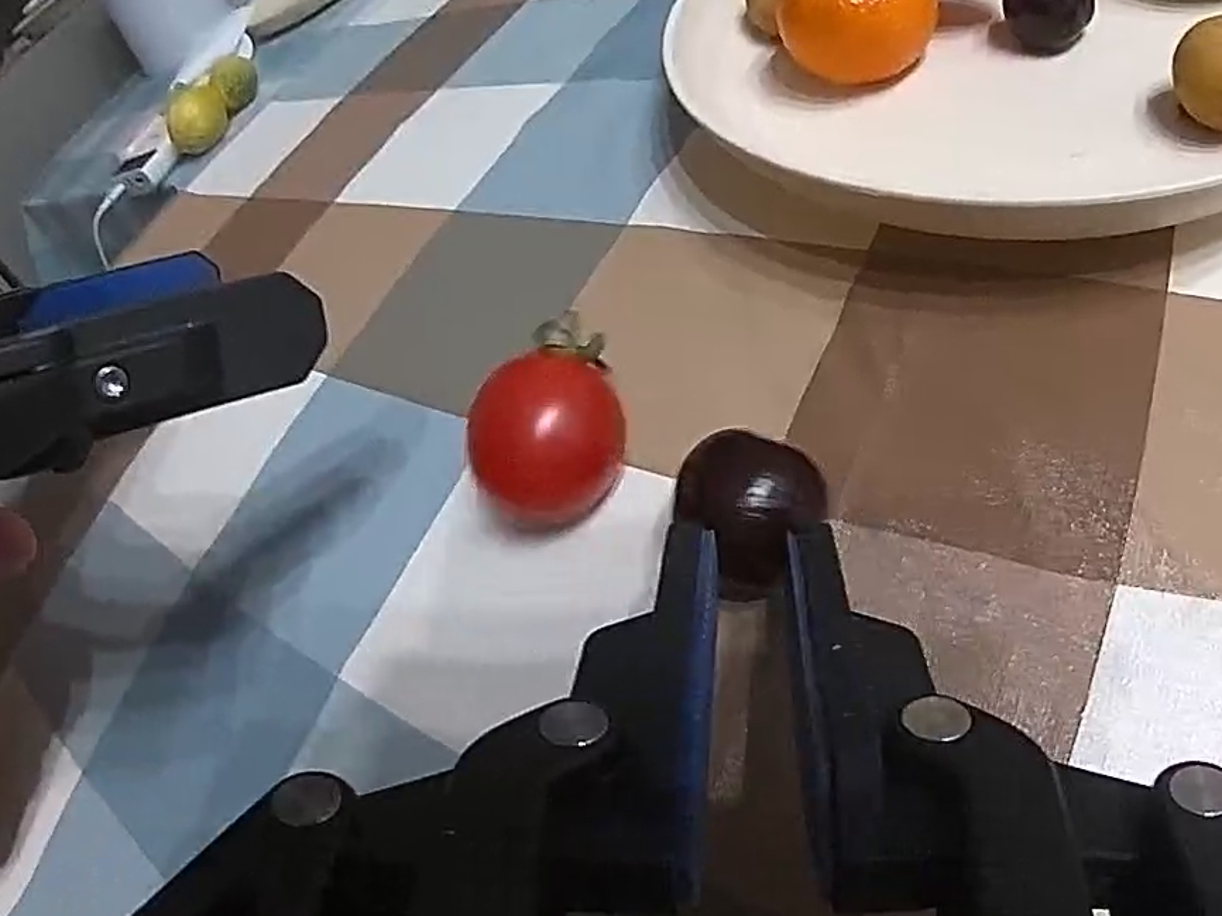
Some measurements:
Operator: In this image, is the red tomato @ (545, 434) narrower than 0.8 in? Answer yes or no.
Robot: No
Operator: How much distance separates the camera from the red tomato @ (545, 434), in inches? A rough figure will do.
Robot: It's about 6 in away.
Operator: How far from the camera would you say the cream plate @ (1040, 171) is, in inches? A rough figure will do.
Robot: Estimated at 7 in.
Operator: Work out how far the small dark plum @ (747, 486) is from the camera's viewpoint. Measure in inches. A rough figure will do.
Robot: I'd say 5 in.
